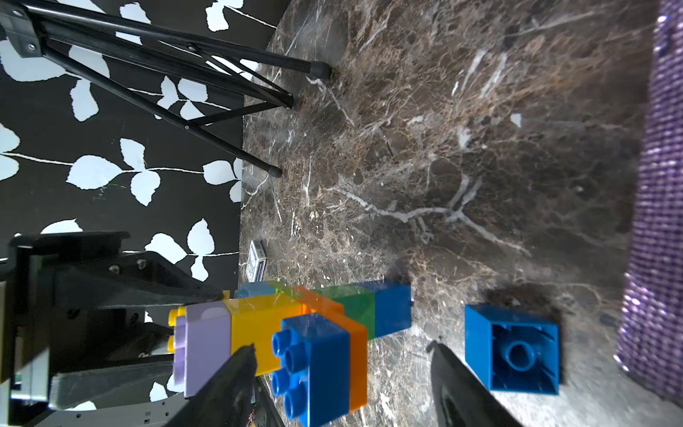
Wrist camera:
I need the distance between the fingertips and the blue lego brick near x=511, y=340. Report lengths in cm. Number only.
9.0
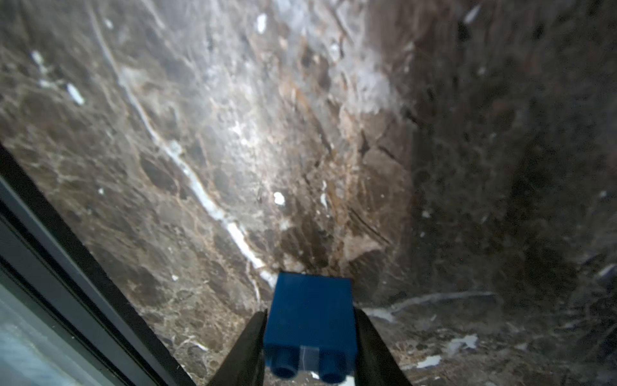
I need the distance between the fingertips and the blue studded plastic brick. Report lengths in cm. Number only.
2.0
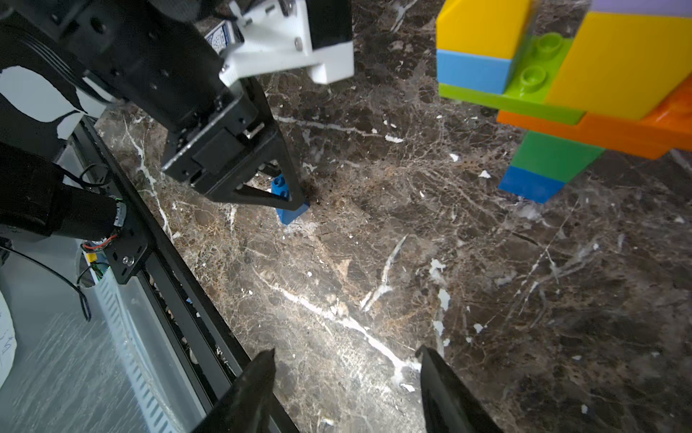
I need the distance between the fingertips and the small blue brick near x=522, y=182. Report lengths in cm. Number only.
16.5
